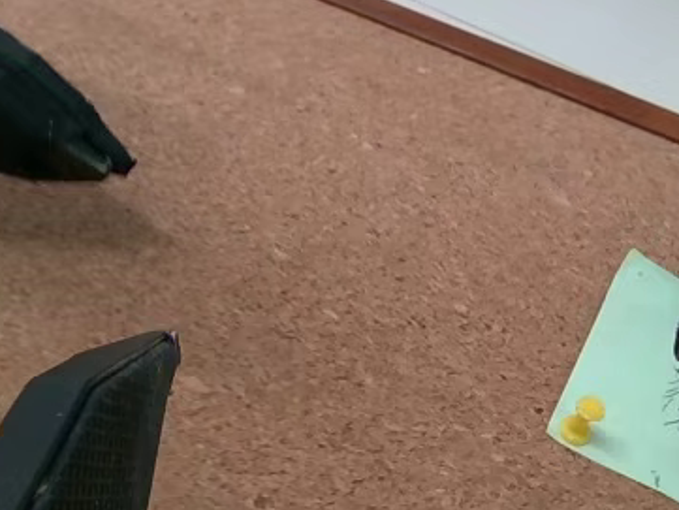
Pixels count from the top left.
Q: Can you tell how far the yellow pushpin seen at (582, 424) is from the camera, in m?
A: That's 0.17 m.
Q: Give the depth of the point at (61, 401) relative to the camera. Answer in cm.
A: That's 8 cm.
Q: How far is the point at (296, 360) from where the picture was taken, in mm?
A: 182 mm or so.
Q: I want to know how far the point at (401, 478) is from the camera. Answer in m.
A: Depth: 0.16 m.
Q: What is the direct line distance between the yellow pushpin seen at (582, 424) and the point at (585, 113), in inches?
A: ~6 in
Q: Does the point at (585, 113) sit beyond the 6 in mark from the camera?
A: yep
